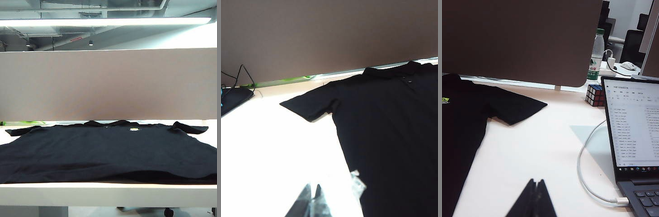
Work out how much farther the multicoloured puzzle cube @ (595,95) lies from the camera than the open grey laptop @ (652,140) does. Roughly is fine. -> 27 centimeters
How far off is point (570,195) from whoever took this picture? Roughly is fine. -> 33 centimeters
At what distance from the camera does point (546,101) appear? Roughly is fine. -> 67 centimeters
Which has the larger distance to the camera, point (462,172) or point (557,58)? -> point (557,58)
